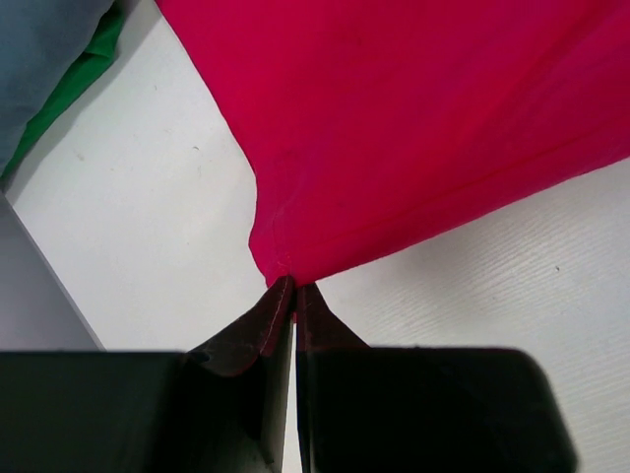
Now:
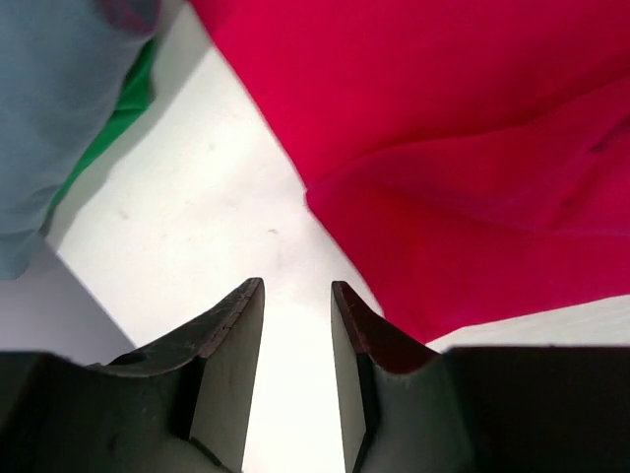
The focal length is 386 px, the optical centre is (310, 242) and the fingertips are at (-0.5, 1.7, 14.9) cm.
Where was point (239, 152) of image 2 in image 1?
[175, 88]
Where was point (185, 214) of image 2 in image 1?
[130, 146]
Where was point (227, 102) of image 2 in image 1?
[169, 54]
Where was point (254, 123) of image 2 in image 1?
[187, 66]
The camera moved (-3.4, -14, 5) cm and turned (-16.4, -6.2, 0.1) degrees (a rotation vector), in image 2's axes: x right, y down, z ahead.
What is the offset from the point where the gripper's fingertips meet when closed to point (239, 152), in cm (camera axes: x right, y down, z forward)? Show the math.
Match in image 1: (175, 88)
Lens distortion: small
Corrected for the turn = (175, 88) rotated by (16.4, 6.2, -0.1) degrees = (201, -52)
Parallax in y = -52 - 152 = -204 px
Pixels from centre = -52 - 242 = -294 px
Depth = (focal length · move down - pixels from centre · move ahead) / parallax = (386 · (-14) - (-294) · 5) / (-204) = (-5404 - (-1470)) / (-204) = -3934 / (-204) = 19.3 cm
Right of the camera = (x - centre x) · depth / focal length = (239 - 310) · 19.3 / 386 = -3.5 cm
Down from the camera = (y - centre y) · depth / focal length = (152 - 242) · 19.3 / 386 = -4.5 cm
From the fingertips = (right, down, depth) - fingertips = (-3.5, -4.5, 19.3) - (-0.5, 1.7, 14.9) = (-3.0, -6.2, 4.4) cm
Is that point where the fingertips would close? no
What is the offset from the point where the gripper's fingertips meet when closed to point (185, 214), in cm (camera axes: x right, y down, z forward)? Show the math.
Match in image 1: (130, 146)
Lens distortion: small
Corrected for the turn = (130, 146) rotated by (16.4, 6.2, -0.1) degrees = (160, 24)
Parallax in y = 24 - 214 = -190 px
Pixels from centre = 24 - 242 = -218 px
Depth = (focal length · move down - pixels from centre · move ahead) / parallax = (386 · (-14) - (-218) · 5) / (-190) = (-5404 - (-1090)) / (-190) = -4314 / (-190) = 22.7 cm
Right of the camera = (x - centre x) · depth / focal length = (185 - 310) · 22.7 / 386 = -7.4 cm
Down from the camera = (y - centre y) · depth / focal length = (214 - 242) · 22.7 / 386 = -1.6 cm
From the fingertips = (right, down, depth) - fingertips = (-7.4, -1.6, 22.7) - (-0.5, 1.7, 14.9) = (-6.9, -3.3, 7.8) cm
Is that point where the fingertips would close? no
